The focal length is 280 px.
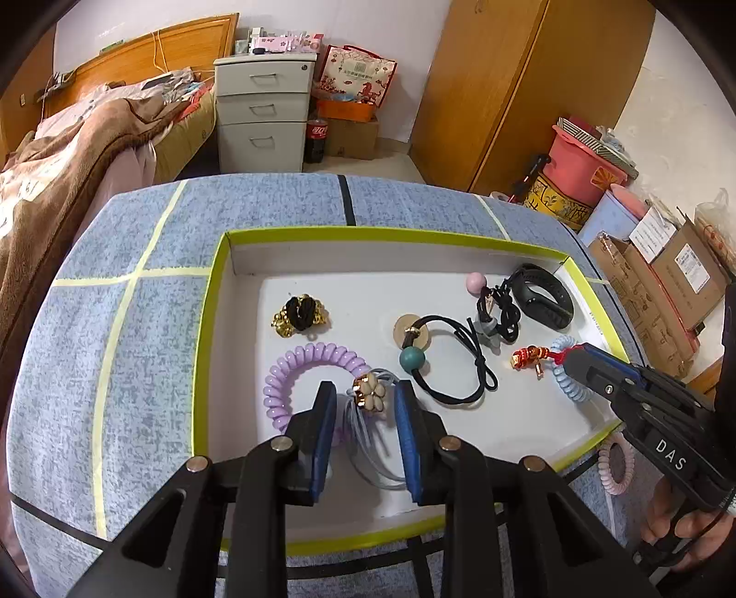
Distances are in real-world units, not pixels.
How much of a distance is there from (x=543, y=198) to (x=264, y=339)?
106.1 centimetres

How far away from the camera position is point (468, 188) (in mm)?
936

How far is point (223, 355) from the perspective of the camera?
0.406 feet

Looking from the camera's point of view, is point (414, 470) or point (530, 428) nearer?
point (414, 470)

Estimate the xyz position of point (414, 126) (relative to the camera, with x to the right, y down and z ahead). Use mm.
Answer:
(299, -1124, 1380)

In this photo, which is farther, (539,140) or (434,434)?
(539,140)

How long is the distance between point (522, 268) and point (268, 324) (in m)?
0.185

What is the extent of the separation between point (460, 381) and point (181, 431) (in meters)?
0.148

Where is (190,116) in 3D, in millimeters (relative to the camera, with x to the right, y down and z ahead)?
(-604, -699, 663)

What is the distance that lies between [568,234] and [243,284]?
0.391 m

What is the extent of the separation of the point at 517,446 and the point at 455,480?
0.098 meters

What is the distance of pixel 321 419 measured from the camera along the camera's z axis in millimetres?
91

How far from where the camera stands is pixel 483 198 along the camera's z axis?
284mm

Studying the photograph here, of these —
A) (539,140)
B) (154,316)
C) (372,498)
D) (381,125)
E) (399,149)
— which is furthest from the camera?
(399,149)

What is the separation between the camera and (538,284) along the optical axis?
0.706 feet

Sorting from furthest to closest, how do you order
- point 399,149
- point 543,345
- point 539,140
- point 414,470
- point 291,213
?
point 399,149
point 539,140
point 291,213
point 543,345
point 414,470

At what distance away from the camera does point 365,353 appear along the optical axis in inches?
5.83

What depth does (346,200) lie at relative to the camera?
224 millimetres

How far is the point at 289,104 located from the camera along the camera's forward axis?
85.5 cm

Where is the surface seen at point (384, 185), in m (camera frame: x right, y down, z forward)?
(0.020, -0.125, 0.251)

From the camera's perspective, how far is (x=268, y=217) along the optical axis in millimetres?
197

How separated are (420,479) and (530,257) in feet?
0.664
